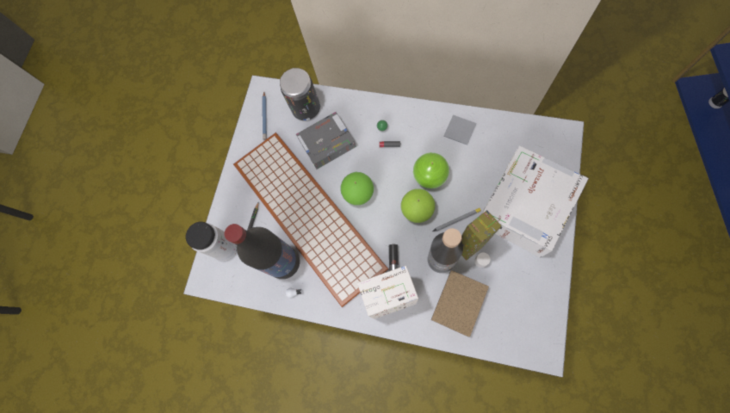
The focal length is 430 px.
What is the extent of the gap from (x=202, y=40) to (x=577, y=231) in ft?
5.840

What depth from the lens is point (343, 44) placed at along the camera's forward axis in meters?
1.476

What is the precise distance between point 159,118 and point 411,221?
1.423 metres

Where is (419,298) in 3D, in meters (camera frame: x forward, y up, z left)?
(0.932, -0.197, -0.118)

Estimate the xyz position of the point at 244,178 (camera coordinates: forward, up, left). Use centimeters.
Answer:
(103.3, 6.7, 28.9)

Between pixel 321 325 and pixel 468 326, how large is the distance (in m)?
0.806

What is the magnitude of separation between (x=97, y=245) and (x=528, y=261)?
1634 millimetres

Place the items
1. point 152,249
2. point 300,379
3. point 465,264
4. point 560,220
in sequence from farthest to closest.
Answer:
point 152,249 > point 300,379 > point 465,264 > point 560,220

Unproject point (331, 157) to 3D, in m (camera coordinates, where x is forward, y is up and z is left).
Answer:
(1.025, 0.115, 0.078)

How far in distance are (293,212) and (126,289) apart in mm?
1061

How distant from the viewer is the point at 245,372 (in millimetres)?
1549

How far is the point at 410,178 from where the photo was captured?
101.1 cm

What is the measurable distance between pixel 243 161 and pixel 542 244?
69.6cm

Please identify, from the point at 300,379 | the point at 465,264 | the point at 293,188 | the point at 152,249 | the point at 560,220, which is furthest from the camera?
the point at 152,249

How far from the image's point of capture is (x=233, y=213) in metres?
1.024

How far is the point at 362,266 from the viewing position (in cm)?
94.5

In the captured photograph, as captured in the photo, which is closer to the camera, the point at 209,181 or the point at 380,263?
the point at 380,263

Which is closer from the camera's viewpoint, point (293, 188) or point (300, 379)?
point (293, 188)

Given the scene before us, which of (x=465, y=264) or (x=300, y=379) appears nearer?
(x=465, y=264)

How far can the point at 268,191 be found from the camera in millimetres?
1017

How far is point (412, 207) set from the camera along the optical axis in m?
0.921

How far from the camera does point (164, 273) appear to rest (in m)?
1.679

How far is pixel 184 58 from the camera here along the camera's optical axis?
195.5cm
